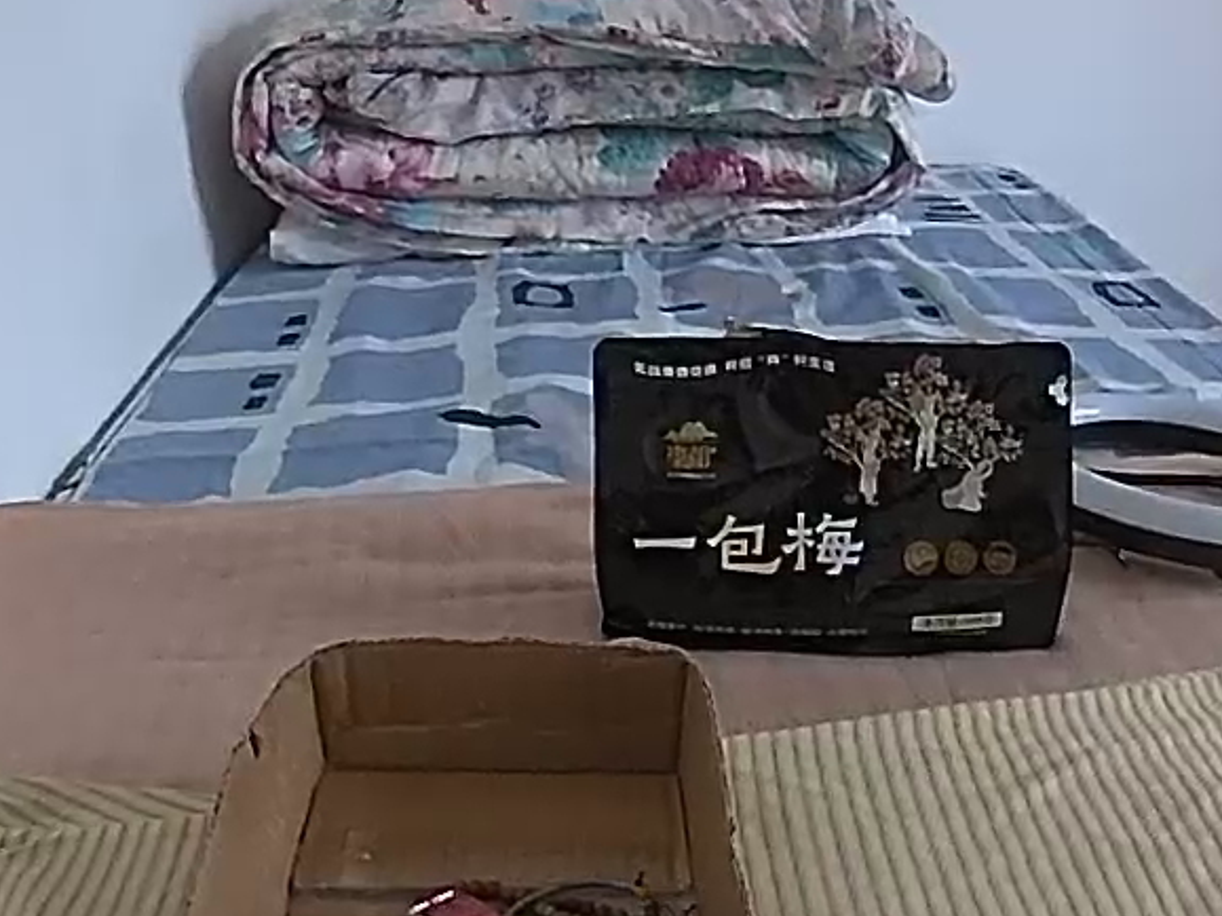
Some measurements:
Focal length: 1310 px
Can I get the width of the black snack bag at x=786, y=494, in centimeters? Approximately 15.0 cm.
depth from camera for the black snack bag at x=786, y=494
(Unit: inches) Approximately 24.2 in.
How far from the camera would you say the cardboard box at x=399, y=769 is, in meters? Approximately 0.553 m.
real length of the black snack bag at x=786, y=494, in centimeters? Approximately 23.2 cm.
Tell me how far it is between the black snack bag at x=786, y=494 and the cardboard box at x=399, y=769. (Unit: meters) Approximately 0.225 m.
